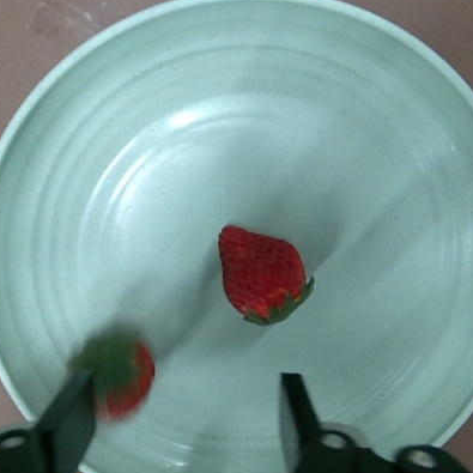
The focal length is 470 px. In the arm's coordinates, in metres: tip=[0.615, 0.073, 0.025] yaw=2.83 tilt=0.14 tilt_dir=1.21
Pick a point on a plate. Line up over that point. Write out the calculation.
Plate: pixel (285, 114)
Going straight down, the gripper lands at: (190, 356)
Offset right in the image ≈ 0.037 m
Offset up in the image ≈ 0.096 m
Image right, in the arm's axes = (cos(yaw), sin(yaw)) = (cos(2.83), sin(2.83)) = (-0.952, 0.307)
Image up, in the arm's axes = (-sin(yaw), cos(yaw)) = (-0.307, -0.952)
Move = offset right × image right + offset up × image up = 0.037 × (-0.952, 0.307) + 0.096 × (-0.307, -0.952) = (-0.065, -0.080) m
New position = tip + move = (0.615, 0.073) + (-0.065, -0.080) = (0.550, -0.007) m
Distance to move = √((-0.065)² + (-0.080)²) = 0.103 m
Lined up to begin with (within 0.02 m)? 0.103 ≥ 0.02, so no
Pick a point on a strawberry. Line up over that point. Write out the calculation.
Strawberry: pixel (264, 270)
Going straight down, the gripper lands at: (190, 356)
Offset right in the image ≈ 0.028 m
Offset up in the image ≈ 0.043 m
Image right, in the arm's axes = (cos(yaw), sin(yaw)) = (cos(2.83), sin(2.83)) = (-0.952, 0.307)
Image up, in the arm's axes = (-sin(yaw), cos(yaw)) = (-0.307, -0.952)
Move = offset right × image right + offset up × image up = 0.028 × (-0.952, 0.307) + 0.043 × (-0.307, -0.952) = (-0.040, -0.032) m
New position = tip + move = (0.615, 0.073) + (-0.040, -0.032) = (0.575, 0.041) m
Distance to move = √((-0.040)² + (-0.032)²) = 0.051 m
Lined up to begin with (within 0.02 m)? 0.051 ≥ 0.02, so no
